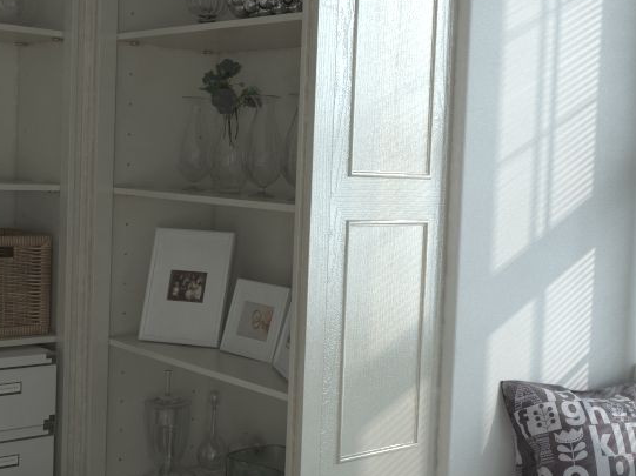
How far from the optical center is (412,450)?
2.35 meters

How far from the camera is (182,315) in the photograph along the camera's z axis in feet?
9.26

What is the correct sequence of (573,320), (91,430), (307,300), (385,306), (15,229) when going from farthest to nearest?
1. (15,229)
2. (91,430)
3. (573,320)
4. (385,306)
5. (307,300)

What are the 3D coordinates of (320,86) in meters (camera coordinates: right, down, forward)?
(0.01, -0.30, 2.10)

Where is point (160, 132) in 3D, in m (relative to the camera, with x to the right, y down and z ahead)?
(-0.43, -0.29, 2.95)

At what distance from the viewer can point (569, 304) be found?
2.62 meters

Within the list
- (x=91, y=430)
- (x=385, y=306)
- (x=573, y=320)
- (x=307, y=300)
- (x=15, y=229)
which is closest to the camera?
(x=307, y=300)

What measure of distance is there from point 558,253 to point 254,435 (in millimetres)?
983

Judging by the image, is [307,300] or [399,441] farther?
[399,441]

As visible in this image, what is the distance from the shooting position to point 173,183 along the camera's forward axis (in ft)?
9.81

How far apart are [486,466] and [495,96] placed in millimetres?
874

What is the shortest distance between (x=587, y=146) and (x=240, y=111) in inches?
35.4

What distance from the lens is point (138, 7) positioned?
9.43 feet

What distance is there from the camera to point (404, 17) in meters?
2.23

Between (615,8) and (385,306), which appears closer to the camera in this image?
(385,306)

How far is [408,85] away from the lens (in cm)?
226

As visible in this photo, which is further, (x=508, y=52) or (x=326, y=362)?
(x=508, y=52)

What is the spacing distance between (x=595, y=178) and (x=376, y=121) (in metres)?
0.74

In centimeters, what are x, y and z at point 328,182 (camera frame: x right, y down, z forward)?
(2, -11, 214)

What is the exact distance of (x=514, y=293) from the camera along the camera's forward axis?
2.48 m

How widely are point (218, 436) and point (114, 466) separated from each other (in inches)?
11.8

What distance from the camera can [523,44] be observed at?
2428 mm

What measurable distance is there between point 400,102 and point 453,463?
84 cm
